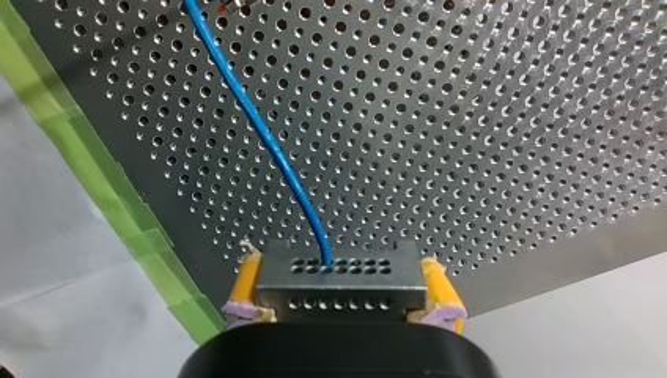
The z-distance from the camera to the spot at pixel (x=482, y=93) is 15.5 inches.
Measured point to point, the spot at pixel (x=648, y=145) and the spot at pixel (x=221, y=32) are 15.0 inches apart.
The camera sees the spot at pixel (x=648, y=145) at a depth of 16.7 inches.
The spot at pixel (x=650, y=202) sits 17.9 inches from the camera.
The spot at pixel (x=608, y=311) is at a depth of 20.7 inches.
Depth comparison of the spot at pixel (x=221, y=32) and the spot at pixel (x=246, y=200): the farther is the spot at pixel (x=246, y=200).
